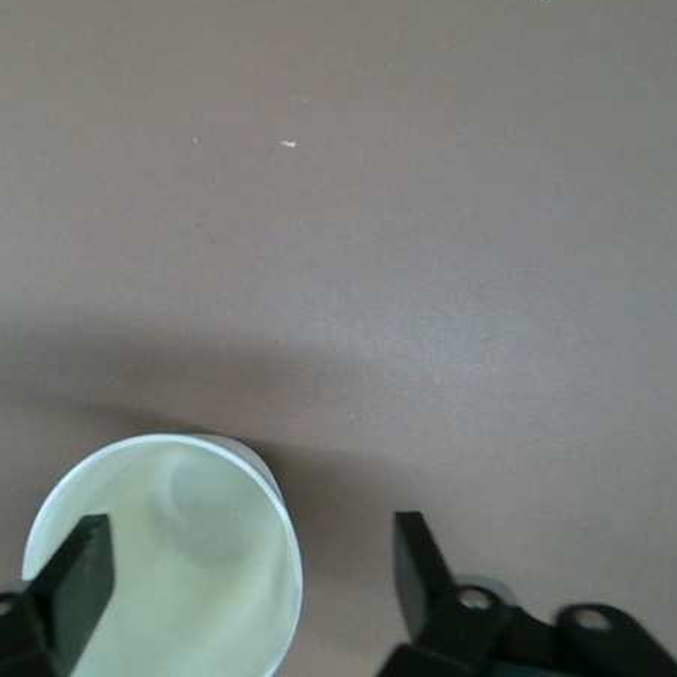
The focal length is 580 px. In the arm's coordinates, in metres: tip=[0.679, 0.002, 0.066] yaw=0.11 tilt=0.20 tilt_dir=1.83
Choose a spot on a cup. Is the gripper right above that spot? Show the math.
Cup: at (205, 602)
Spot straight below the gripper: (267, 485)
Error right in the picture ≈ -0.022 m
Error up in the picture ≈ -0.038 m
Picture right, in the arm's axes = (cos(yaw), sin(yaw)) = (cos(0.11), sin(0.11)) = (0.994, 0.110)
Picture up, in the arm's axes = (-sin(yaw), cos(yaw)) = (-0.110, 0.994)
Move = error right × picture right + error up × picture up = -0.022 × (0.994, 0.110) + (-0.038) × (-0.110, 0.994) = (-0.018, -0.040) m
Target = tip + move = (0.679, 0.002) + (-0.018, -0.040) = (0.661, -0.038) m
Length of the move = √((-0.018)² + (-0.040)²) = 0.044 m
Lined up (within 0.02 m)? 0.044 ≥ 0.02, so no
